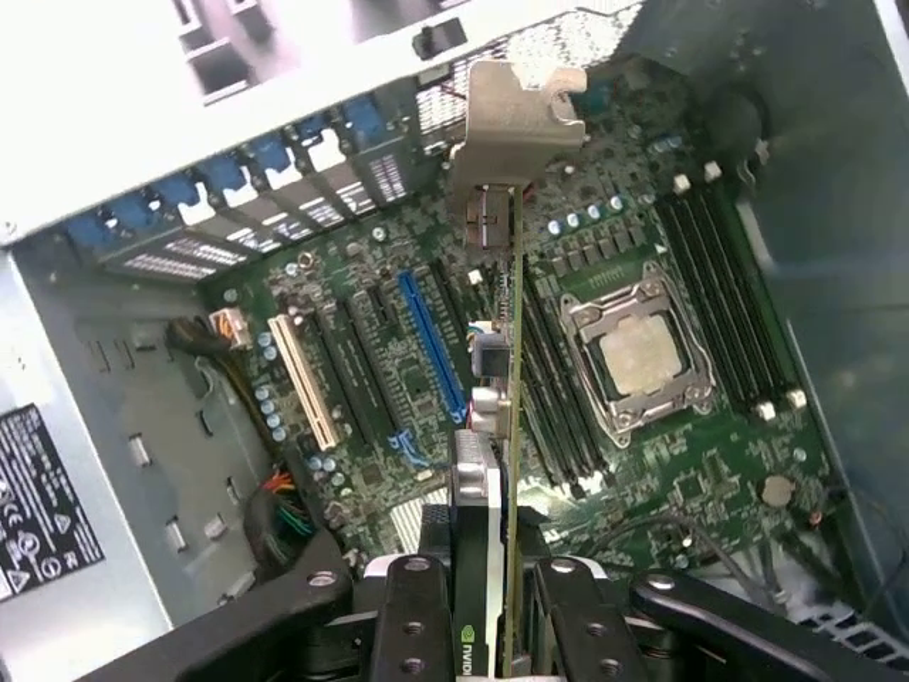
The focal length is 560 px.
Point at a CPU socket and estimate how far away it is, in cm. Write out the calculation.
Location: (642, 363)
Opposite edges: (613, 293), (663, 415)
Size in the image = sqrt((663 - 613)^2 + (415 - 293)^2) = 132 px
Physical size ≈ 8.2 cm
Distance from the camera = focal length * physical size / size in the image = 560 * 8.2 / 132 = 34.8 cm
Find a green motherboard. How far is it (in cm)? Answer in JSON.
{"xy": [607, 220], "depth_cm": 34.6}
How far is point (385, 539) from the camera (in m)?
0.352
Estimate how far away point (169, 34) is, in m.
0.357
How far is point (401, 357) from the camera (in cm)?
34.9
